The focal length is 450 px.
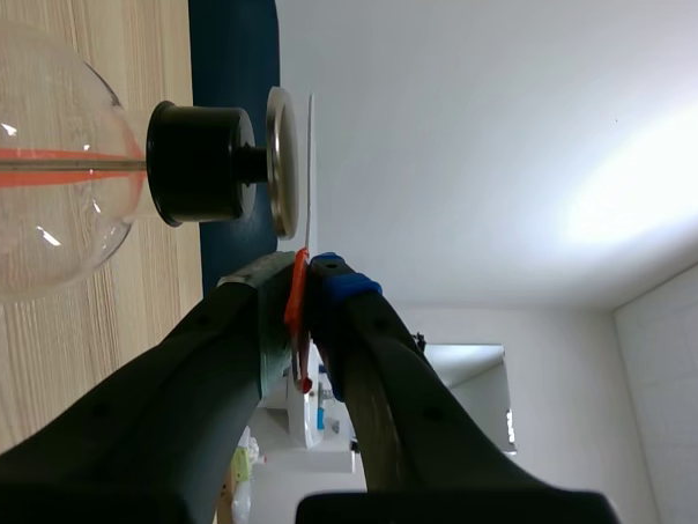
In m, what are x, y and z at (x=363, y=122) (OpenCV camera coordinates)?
(0.040, -0.390, 1.254)

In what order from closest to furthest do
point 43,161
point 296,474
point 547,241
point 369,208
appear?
point 43,161
point 369,208
point 547,241
point 296,474

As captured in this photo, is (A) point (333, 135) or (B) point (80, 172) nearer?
(B) point (80, 172)

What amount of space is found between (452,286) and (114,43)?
2070 millimetres

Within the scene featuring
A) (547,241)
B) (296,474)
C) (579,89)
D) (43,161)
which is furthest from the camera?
(296,474)

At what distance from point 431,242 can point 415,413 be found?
1.818 m

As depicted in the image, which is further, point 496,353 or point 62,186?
point 496,353

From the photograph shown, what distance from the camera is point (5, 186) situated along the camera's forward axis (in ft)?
0.390

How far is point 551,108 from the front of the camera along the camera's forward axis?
119.2cm

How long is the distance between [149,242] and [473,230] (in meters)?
1.534

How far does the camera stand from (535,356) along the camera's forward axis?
2.461 metres

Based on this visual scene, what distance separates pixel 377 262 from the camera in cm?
203.1

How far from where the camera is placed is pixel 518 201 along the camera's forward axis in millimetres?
1576

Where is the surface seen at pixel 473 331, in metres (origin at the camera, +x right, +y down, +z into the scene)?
(0.694, 0.387, 2.529)

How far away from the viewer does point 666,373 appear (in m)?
2.109

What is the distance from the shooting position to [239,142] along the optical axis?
13.1 centimetres

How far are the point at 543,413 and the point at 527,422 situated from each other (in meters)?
0.100

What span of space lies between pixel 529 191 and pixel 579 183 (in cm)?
15.6

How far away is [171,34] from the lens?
424 millimetres

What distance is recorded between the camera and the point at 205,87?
1.803 ft

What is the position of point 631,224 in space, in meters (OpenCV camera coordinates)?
(1.068, -0.140, 1.690)

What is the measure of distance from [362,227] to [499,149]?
607 mm

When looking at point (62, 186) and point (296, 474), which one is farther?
point (296, 474)
